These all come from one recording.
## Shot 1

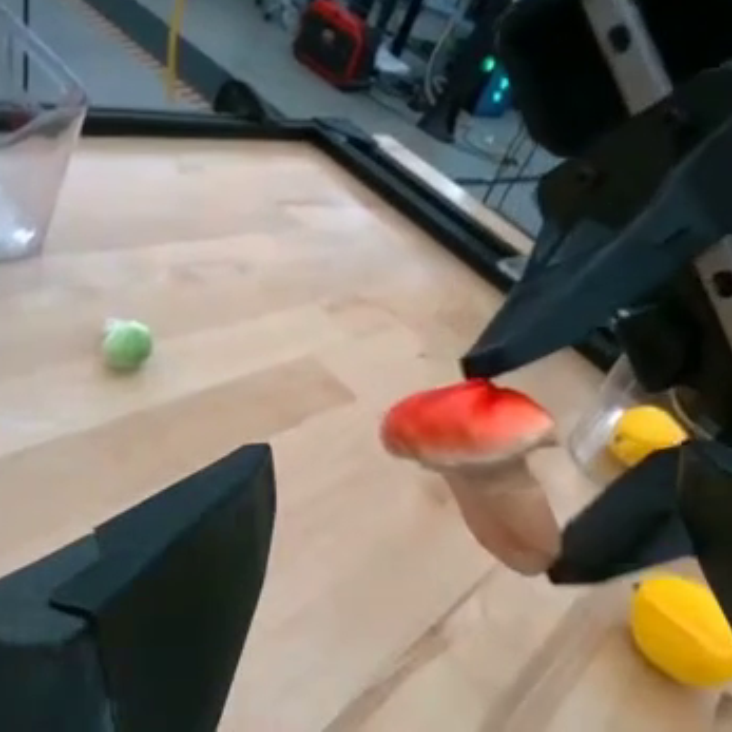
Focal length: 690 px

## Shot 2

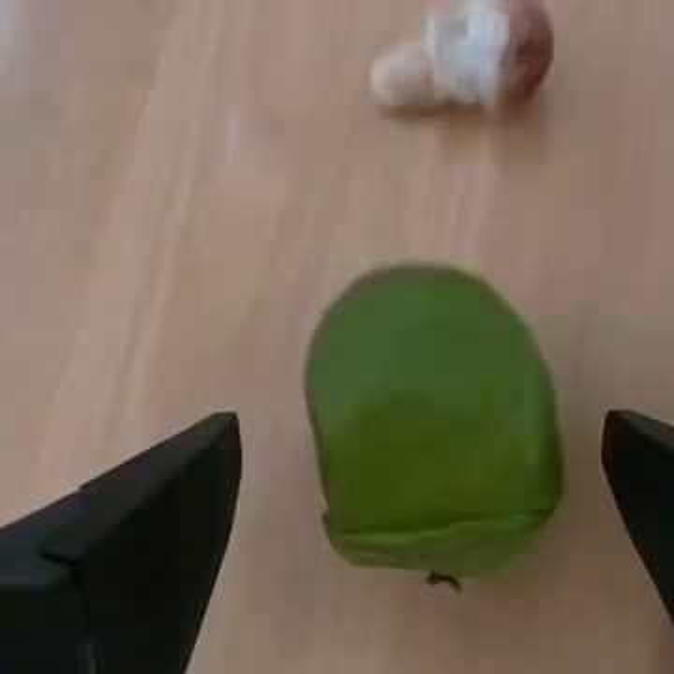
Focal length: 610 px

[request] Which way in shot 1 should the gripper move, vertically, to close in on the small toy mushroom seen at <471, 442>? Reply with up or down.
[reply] up
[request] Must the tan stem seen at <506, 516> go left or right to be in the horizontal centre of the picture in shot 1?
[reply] left
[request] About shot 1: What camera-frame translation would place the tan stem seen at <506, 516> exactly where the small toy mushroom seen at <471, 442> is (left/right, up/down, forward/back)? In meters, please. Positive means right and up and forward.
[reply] (-0.006, +0.012, -0.005)
